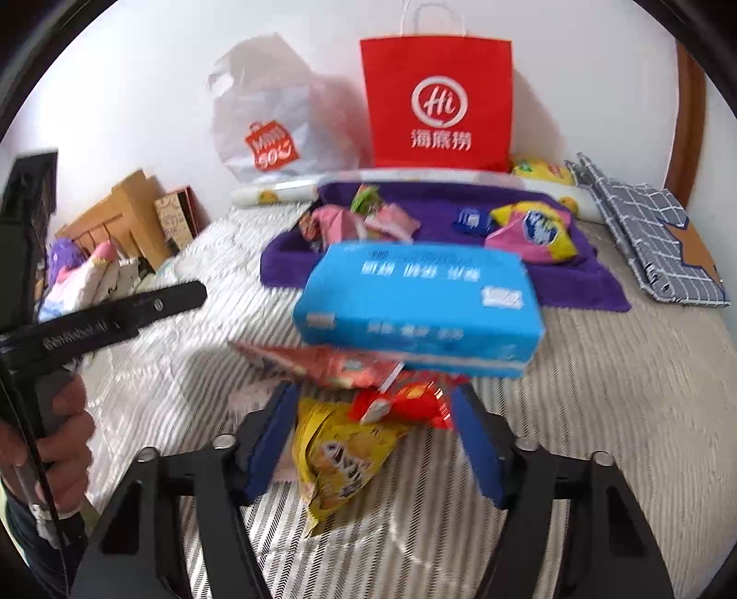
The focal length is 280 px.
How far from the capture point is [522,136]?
0.415 meters

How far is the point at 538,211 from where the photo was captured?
231 mm

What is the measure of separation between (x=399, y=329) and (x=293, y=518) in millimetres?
132

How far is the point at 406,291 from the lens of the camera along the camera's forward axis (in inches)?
6.81

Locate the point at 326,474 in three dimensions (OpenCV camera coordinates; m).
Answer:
(-0.021, 0.072, 0.111)

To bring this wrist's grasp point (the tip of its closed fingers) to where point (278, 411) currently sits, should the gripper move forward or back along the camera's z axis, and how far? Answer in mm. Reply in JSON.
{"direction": "back", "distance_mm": 40}

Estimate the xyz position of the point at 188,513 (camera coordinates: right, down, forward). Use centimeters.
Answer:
(-12.6, 13.6, 12.5)

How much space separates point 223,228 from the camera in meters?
0.427

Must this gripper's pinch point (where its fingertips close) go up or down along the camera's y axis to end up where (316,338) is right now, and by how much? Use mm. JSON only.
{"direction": "up", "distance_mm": 20}

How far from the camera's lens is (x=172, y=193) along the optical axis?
635 millimetres

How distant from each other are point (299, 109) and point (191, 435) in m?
0.450

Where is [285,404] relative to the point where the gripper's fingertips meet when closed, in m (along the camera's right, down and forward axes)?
(-0.034, -0.003, -0.033)

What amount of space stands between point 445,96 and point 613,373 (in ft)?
1.365

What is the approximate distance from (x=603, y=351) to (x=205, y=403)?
339 millimetres

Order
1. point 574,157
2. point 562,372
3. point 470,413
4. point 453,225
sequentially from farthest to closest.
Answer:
point 574,157 > point 453,225 > point 562,372 > point 470,413

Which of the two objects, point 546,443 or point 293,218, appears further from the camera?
point 293,218

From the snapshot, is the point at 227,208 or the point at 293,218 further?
the point at 227,208

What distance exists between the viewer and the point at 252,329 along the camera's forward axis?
0.248 m

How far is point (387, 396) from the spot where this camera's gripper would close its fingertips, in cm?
2.7

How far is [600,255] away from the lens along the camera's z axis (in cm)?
28.8

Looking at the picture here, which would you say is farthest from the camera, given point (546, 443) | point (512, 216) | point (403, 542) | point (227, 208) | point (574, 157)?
point (227, 208)

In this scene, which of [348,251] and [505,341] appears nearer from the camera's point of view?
[505,341]

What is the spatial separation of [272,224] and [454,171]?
0.289 meters

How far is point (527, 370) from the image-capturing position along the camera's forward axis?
18.9 cm

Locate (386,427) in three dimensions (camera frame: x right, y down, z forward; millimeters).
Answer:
(7, 64, 151)

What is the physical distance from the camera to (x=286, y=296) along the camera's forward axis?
0.275 m

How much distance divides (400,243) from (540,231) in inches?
5.61
